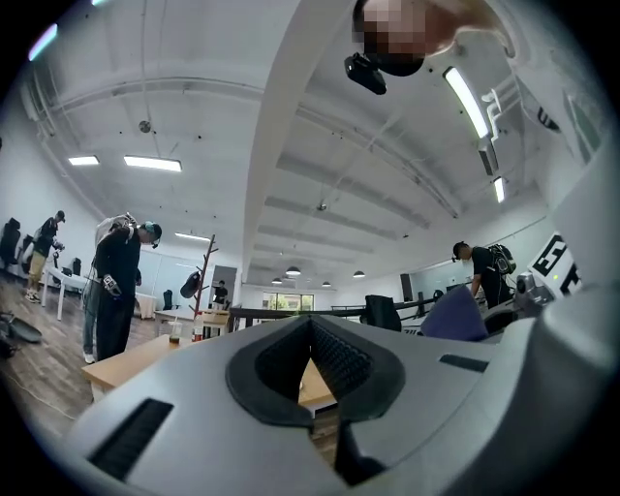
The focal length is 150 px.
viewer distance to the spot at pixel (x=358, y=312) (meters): 1.54
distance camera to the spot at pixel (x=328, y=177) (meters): 2.95
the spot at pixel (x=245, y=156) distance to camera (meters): 2.46
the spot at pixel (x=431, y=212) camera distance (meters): 3.83
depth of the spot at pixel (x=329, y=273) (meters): 6.87
